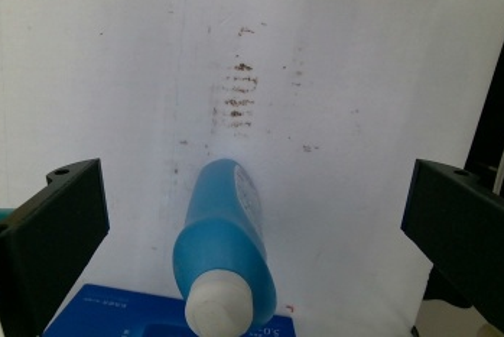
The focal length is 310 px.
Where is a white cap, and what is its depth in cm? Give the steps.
Pixel: (218, 311)
Endpoints: (187, 303), (252, 303)
Span in pixels = 252 - 187 = 65 px
Real span ≈ 3.1 cm
Depth = focal length × real span / span in pixels = 310 × 3.1 / 65 = 14.8 cm
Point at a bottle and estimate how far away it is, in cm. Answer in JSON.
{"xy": [221, 269], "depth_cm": 16.0}
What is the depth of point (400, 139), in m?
0.316
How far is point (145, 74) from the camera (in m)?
0.311
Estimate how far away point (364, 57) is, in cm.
29.9
